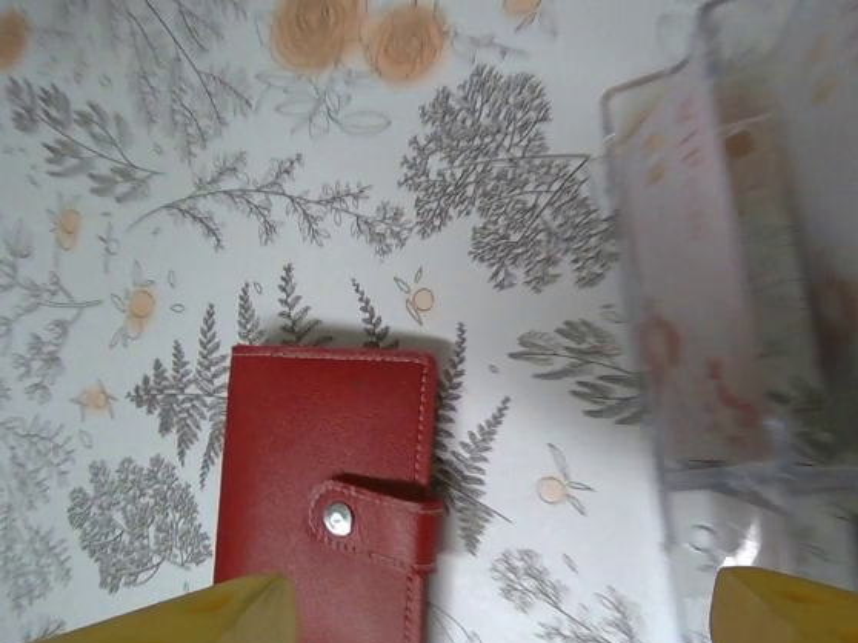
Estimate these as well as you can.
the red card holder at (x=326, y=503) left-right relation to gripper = Left
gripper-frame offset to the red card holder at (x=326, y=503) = 5.2 cm left, 4.2 cm down, 7.8 cm forward
